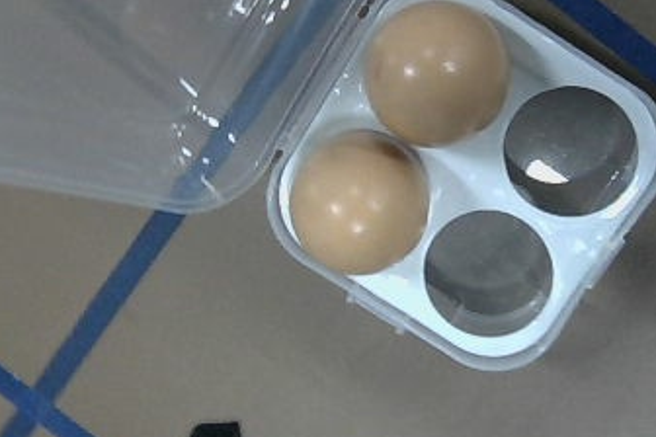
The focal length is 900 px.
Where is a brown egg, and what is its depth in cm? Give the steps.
Location: (440, 65)
Endpoints: (438, 0), (438, 143)
Size in pixels = 143 - 0 = 143 px
True size: about 3.9 cm
Distance = focal length * true size / size in pixels = 900 * 3.9 / 143 = 24.5 cm
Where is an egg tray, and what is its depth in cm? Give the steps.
Location: (473, 194)
Endpoints: (375, 312), (555, 36)
Size in pixels = sqrt((555 - 375)^2 + (312 - 36)^2) = 330 px
True size: about 10.0 cm
Distance = focal length * true size / size in pixels = 900 * 10.0 / 330 = 27.3 cm
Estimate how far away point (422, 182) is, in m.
0.264
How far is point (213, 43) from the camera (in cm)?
30.6
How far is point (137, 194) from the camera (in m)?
0.316
